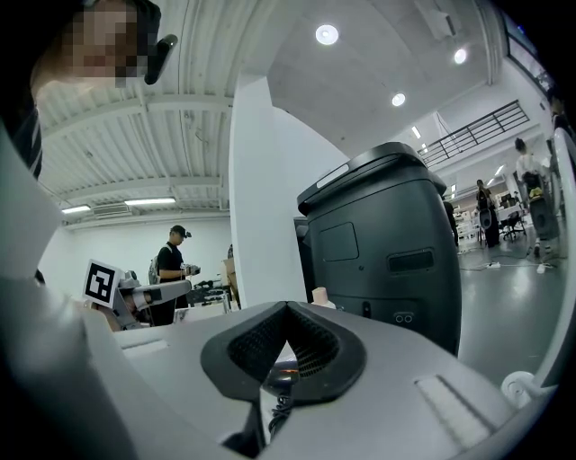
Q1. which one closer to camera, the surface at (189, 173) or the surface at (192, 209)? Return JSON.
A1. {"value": "surface at (189, 173)"}

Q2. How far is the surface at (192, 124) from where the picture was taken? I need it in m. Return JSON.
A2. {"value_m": 1.36}

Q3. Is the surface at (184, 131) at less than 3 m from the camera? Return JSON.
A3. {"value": true}

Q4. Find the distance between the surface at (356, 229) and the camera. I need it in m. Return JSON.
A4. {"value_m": 0.42}

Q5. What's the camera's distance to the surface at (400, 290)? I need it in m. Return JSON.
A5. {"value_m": 0.30}

